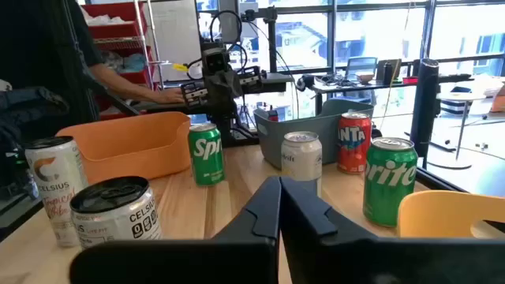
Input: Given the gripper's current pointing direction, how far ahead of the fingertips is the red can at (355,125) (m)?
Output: Roughly 0.388 m.
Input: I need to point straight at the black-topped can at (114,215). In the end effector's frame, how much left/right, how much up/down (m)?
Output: Left 0.138 m and down 0.085 m.
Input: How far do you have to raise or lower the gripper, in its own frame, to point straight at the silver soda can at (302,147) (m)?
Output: Down 0.088 m.
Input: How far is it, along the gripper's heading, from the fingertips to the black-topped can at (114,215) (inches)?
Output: Roughly 3.6 in.
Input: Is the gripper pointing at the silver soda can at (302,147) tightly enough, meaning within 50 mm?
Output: No.
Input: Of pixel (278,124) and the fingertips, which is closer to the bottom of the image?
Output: The fingertips.
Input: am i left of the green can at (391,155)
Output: Yes.
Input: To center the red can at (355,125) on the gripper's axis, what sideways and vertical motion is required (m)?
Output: Right 0.181 m and down 0.090 m.
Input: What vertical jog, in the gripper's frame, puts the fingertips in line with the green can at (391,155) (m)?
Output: Down 0.078 m.
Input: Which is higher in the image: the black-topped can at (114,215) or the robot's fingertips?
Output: The robot's fingertips.
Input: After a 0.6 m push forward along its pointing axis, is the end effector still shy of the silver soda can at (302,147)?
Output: No.
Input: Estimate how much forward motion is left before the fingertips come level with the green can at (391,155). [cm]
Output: Roughly 21.3 cm.
